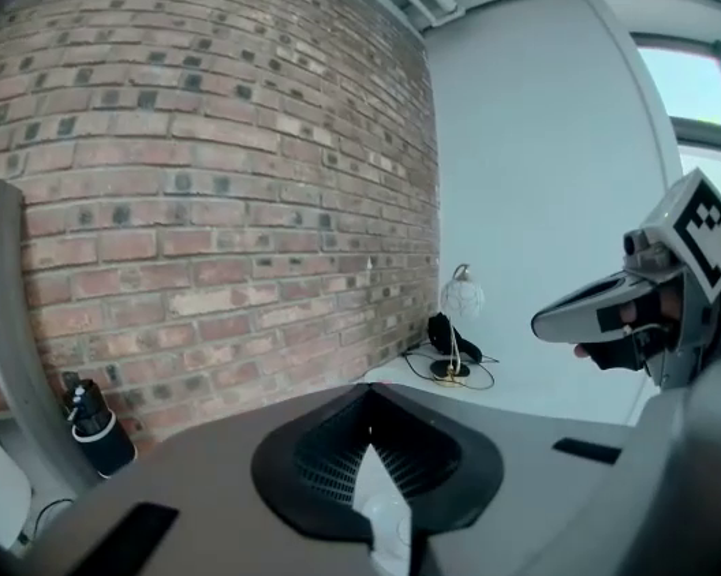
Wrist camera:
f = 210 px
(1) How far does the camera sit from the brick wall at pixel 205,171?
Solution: 31.7 centimeters
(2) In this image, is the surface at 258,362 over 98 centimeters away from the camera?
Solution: Nope
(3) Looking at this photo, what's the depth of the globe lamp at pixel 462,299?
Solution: 52.8 centimeters
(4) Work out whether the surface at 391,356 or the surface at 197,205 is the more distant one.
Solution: The surface at 391,356
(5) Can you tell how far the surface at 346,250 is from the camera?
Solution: 58.9 centimeters
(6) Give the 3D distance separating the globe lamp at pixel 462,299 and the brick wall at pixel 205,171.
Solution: 67.3 centimeters
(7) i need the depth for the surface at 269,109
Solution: 37.1 centimeters
